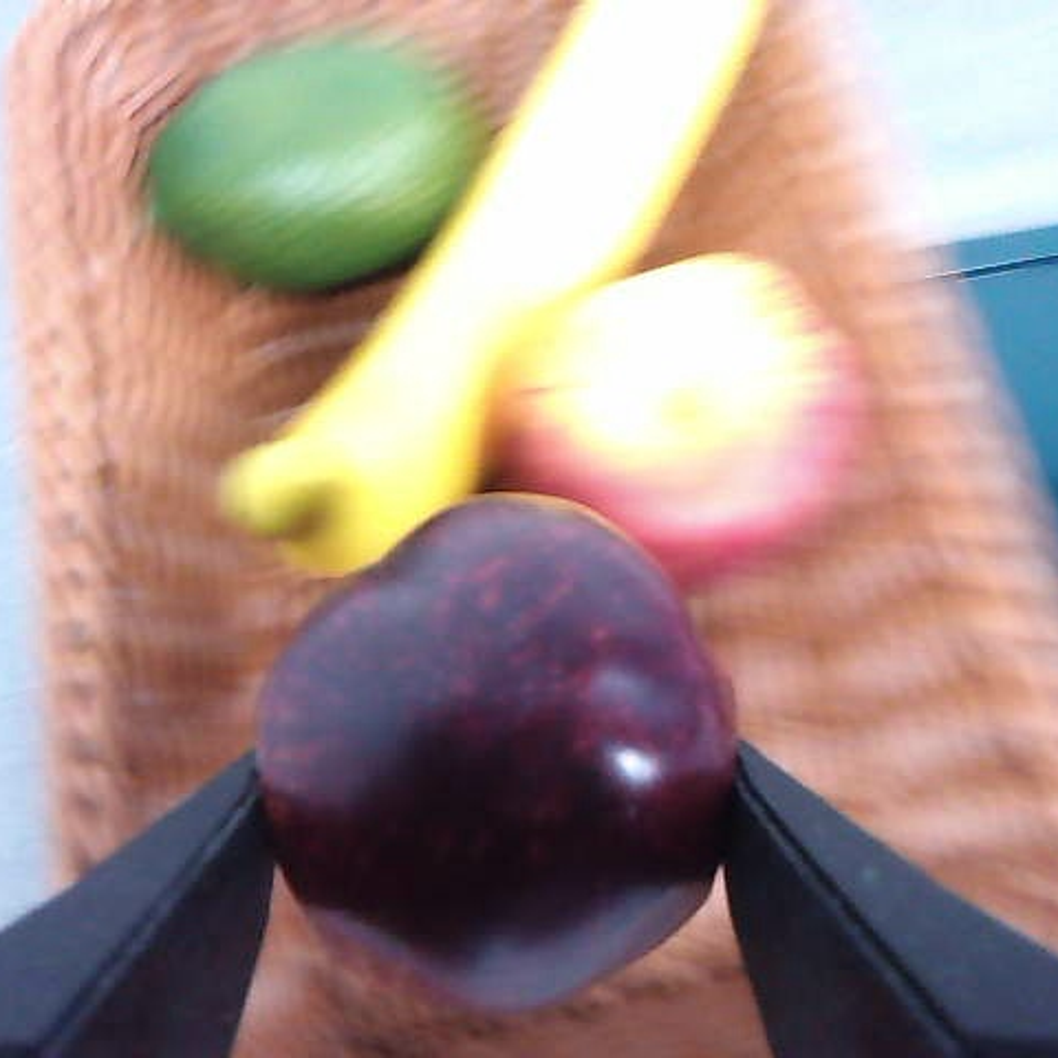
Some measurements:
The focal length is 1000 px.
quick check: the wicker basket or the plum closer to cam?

The plum.

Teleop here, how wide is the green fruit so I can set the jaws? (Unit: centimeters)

6.3 cm.

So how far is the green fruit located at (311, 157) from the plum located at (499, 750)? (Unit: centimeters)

18.7 cm.

